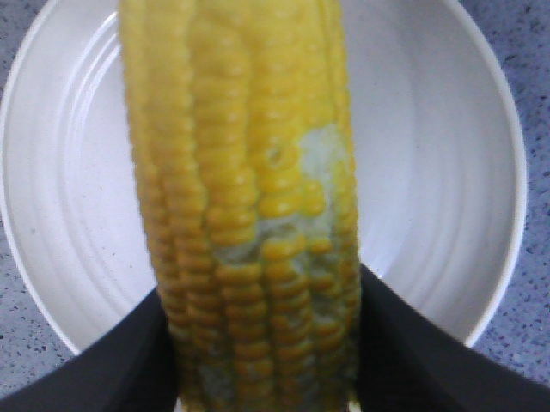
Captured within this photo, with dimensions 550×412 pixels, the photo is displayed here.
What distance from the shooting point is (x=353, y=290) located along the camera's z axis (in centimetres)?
9.2

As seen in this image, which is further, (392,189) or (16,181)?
(16,181)

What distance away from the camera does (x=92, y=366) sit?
7.2cm

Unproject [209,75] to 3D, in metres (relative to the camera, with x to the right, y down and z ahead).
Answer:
(-0.010, -0.020, 0.073)

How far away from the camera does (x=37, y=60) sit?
16.9 centimetres

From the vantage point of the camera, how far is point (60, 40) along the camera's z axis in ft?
0.551

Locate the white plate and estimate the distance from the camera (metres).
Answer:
[447, 172], 0.152 metres

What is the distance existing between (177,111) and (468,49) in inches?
4.19

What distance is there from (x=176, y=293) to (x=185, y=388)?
0.023 m

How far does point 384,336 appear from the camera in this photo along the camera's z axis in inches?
3.26

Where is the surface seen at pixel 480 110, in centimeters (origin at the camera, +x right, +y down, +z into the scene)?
(7.1, -2.7, 13.9)

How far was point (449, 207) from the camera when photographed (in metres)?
0.154

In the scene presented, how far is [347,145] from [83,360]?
0.062m

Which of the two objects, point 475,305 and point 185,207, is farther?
point 475,305

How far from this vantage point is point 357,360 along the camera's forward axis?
0.097 meters

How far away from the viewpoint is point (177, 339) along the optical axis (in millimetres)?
91

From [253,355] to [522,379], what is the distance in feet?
0.151

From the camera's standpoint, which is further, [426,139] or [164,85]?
[426,139]
